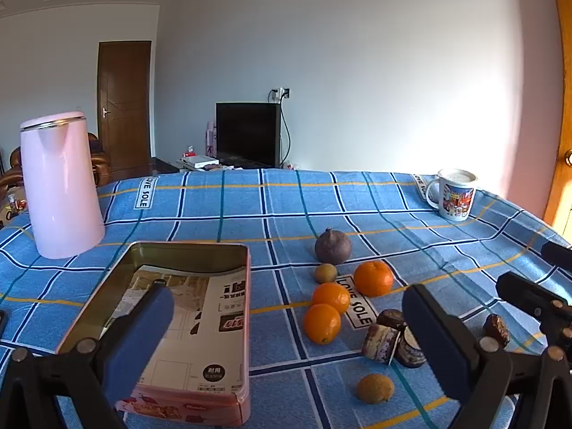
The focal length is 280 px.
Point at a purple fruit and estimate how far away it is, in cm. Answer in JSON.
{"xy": [332, 246], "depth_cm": 35.0}
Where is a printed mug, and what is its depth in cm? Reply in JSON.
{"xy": [452, 194], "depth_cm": 51.0}
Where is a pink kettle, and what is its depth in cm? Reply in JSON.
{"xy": [61, 187], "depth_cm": 30.3}
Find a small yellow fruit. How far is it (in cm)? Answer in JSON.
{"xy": [375, 388], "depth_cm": 16.7}
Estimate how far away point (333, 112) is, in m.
1.579
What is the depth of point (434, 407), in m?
0.156
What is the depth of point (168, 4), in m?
3.022
